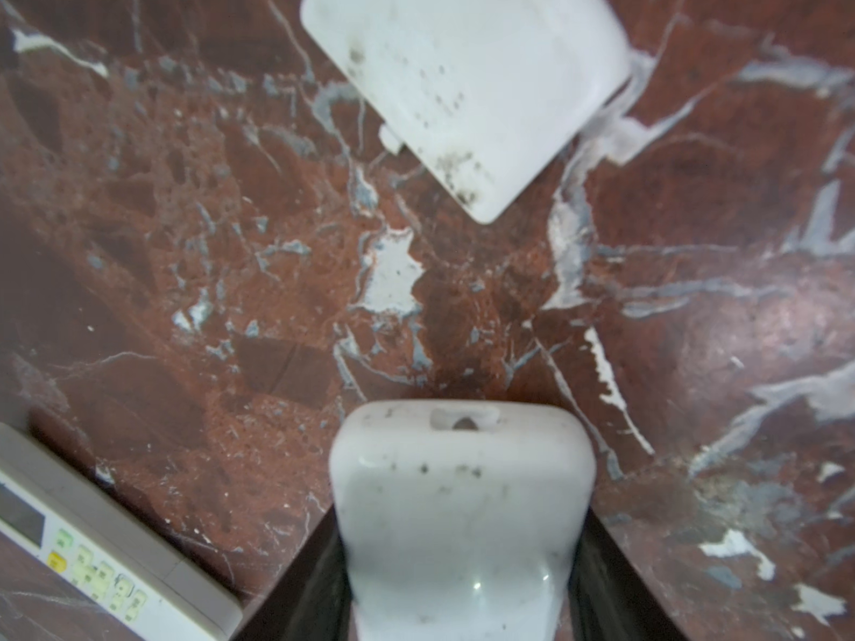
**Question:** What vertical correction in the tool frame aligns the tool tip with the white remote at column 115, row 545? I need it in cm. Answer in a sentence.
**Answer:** In the tool frame, the white remote at column 115, row 545's up/down displacement from the approach line is 5.7 cm down.

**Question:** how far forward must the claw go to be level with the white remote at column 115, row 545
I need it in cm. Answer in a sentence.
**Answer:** For the fingertips to be even with the white remote at column 115, row 545, the arm must advance 3.3 cm.

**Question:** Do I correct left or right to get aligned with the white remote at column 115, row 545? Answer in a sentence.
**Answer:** The lateral correction needed for the white remote at column 115, row 545 is to the left.

